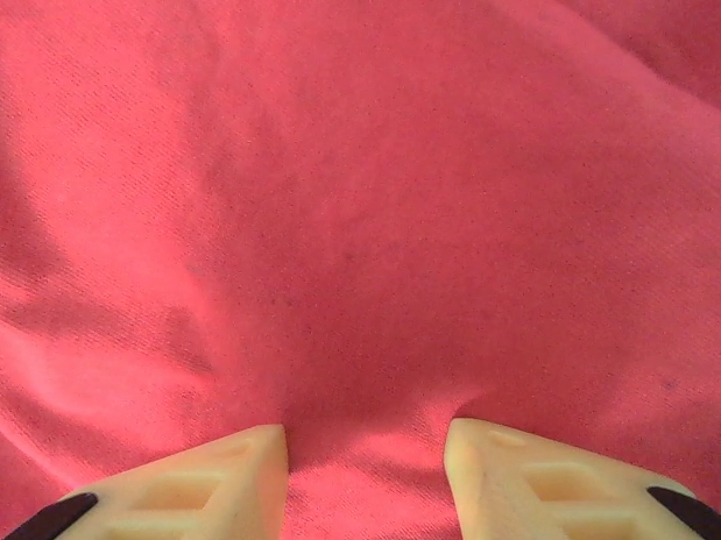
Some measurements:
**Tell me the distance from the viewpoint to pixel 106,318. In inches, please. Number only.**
3.7

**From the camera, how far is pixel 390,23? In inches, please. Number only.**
2.7

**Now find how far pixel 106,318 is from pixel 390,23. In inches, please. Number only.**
3.1

